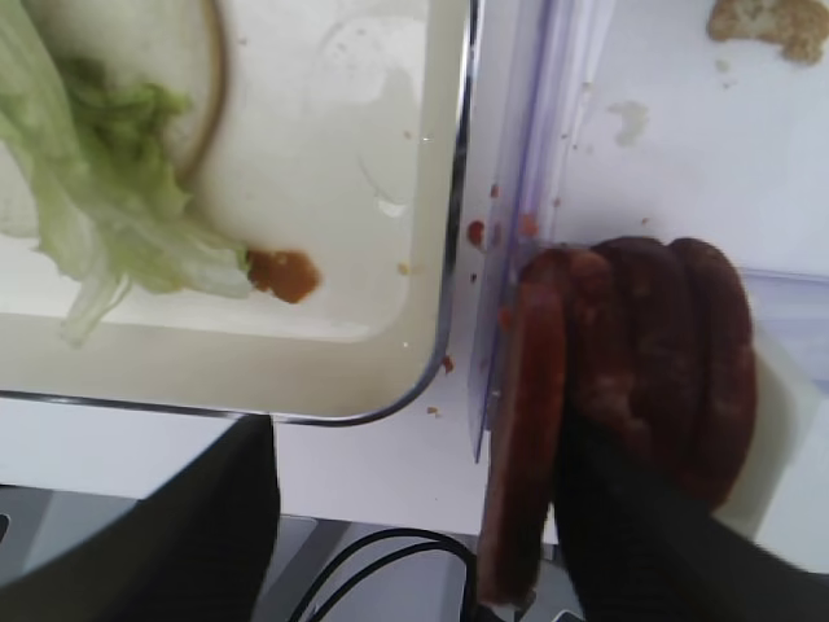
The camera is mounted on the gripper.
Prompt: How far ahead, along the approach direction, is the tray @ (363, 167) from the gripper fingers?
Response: 57 mm

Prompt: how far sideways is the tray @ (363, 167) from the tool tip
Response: 13 mm to the left

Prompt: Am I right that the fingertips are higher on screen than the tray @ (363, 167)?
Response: no

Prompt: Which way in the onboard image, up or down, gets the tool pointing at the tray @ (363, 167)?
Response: up

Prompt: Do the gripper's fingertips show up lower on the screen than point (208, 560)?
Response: no

